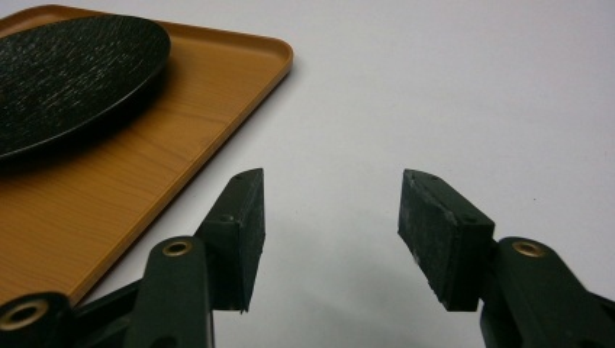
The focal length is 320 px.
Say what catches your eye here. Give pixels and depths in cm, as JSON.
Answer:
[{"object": "tray", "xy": [109, 189], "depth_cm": 18.7}]

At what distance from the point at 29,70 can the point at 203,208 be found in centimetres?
23.9

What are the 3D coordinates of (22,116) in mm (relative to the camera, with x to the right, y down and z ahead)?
(-210, -42, 231)

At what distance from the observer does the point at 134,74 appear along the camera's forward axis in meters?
0.247

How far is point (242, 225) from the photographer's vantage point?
0.238 ft

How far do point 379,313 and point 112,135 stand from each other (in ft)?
0.682

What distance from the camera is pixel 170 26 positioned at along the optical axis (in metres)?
0.318

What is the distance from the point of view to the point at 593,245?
147 millimetres

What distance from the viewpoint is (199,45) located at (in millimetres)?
302

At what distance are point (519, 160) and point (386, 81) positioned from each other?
0.109 metres

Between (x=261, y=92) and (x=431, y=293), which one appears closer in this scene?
(x=431, y=293)

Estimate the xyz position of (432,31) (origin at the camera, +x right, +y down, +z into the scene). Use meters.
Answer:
(0.118, -0.133, 0.293)

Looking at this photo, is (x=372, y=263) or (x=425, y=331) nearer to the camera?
(x=425, y=331)

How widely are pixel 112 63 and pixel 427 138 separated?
0.265m

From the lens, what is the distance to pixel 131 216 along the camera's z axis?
17.2cm

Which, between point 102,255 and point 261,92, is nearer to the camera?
point 102,255

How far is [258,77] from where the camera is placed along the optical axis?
0.256m

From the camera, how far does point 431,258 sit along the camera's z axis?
0.264 feet
